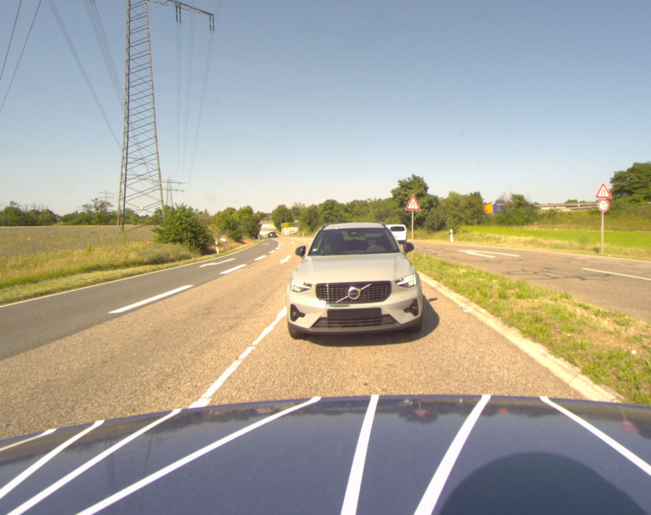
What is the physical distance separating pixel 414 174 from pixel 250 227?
4413 cm

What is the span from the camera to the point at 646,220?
1546 inches

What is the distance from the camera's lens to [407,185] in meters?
44.8

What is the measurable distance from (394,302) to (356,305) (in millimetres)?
457

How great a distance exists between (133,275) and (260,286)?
6808 millimetres

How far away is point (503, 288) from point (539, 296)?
2.45 feet

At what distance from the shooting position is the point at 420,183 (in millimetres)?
44646

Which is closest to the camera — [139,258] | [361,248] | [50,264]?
[361,248]

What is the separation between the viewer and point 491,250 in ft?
62.7

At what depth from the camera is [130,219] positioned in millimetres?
62491

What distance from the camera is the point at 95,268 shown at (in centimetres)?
1562

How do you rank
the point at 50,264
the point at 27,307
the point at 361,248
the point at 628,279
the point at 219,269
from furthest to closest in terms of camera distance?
the point at 50,264
the point at 219,269
the point at 27,307
the point at 628,279
the point at 361,248

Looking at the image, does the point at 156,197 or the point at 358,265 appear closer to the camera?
the point at 358,265

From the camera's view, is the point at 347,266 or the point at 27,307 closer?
the point at 347,266

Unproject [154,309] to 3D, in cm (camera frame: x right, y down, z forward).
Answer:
(-371, 113, 824)

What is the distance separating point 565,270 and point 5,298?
17041mm

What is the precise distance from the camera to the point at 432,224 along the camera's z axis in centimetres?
4005

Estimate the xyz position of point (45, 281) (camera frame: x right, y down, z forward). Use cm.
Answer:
(-930, 74, 1301)

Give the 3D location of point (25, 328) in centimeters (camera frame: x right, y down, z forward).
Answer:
(-549, 128, 729)

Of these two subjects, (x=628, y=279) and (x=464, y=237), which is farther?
(x=464, y=237)

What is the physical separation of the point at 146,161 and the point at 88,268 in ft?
161

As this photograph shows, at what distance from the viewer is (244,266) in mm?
16740

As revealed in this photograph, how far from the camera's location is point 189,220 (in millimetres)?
28012
